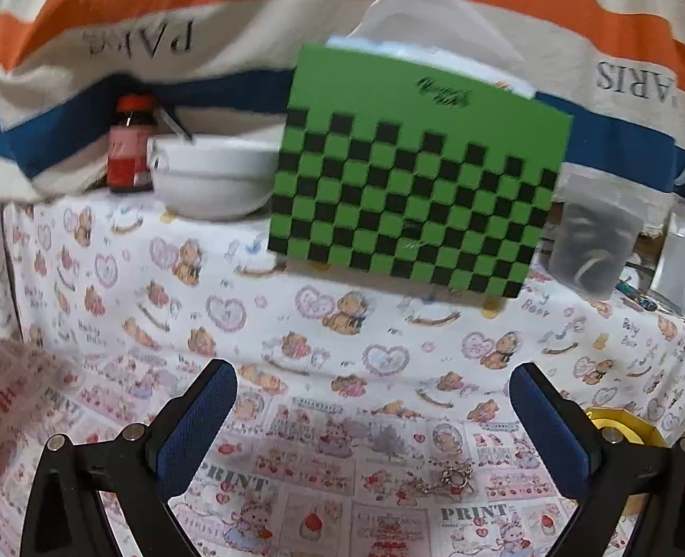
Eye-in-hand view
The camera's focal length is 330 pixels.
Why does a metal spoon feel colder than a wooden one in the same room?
Metal conducts heat away from your hand faster than wood does.
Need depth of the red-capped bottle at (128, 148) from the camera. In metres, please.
Roughly 0.251 metres.
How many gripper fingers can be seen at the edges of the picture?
Two gripper fingers.
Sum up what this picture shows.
A robot gripper faces a cloth-covered ledge holding a checkered box, a bowl and other household items.
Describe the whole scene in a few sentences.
Several items sit along a raised ledge covered in white cloth with small cartoon animals and hearts, including a dark jar, a pale bowl, a green and black checkered box and a clear container. Behind them hangs striped fabric with lettering on it, and a small metal trinket lies on the printed surface in front. Two dark gripper fingers reach in from the lower left and right.
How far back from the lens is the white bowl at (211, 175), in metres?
It's 0.201 metres away.
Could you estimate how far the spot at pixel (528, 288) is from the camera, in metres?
Looks like 0.227 metres.
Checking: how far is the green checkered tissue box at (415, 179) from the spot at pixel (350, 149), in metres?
approx 0.041 metres
